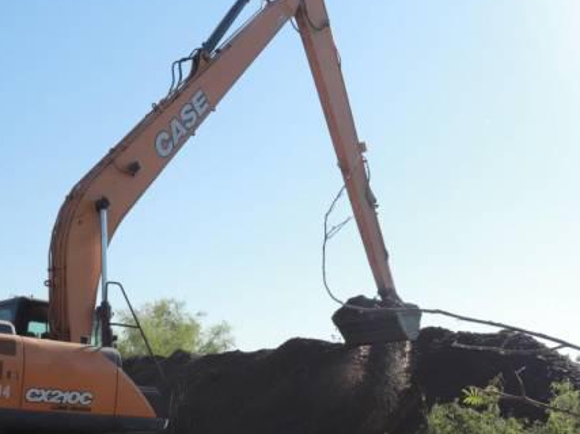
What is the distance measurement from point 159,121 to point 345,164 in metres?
3.20

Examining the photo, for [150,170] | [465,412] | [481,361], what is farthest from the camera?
[481,361]

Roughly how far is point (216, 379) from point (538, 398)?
19.2ft

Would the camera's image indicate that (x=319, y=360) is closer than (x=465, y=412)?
No

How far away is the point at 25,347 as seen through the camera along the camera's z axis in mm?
7839

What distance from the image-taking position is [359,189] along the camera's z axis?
12044mm

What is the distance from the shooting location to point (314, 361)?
14.8 metres

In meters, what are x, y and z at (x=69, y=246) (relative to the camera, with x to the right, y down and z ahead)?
(-2.18, 0.29, 8.73)

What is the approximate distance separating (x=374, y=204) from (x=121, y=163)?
411cm

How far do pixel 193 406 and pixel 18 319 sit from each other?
261 inches

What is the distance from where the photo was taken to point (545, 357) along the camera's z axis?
1430cm

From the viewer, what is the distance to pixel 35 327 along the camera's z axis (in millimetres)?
9422

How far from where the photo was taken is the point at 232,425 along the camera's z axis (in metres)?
14.4

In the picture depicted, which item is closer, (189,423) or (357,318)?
(357,318)

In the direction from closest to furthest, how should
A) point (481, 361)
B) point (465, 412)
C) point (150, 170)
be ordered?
point (150, 170)
point (465, 412)
point (481, 361)

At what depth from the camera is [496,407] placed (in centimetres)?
1157

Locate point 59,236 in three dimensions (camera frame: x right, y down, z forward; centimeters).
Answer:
(-230, 20, 878)

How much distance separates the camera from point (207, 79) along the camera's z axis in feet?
34.0

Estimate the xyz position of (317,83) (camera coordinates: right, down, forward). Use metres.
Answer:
(0.38, -1.87, 12.11)

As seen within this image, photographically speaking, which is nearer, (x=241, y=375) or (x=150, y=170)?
(x=150, y=170)

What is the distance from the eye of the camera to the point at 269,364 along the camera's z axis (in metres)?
15.4

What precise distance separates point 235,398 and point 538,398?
17.0 ft

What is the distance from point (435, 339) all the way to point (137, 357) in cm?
747
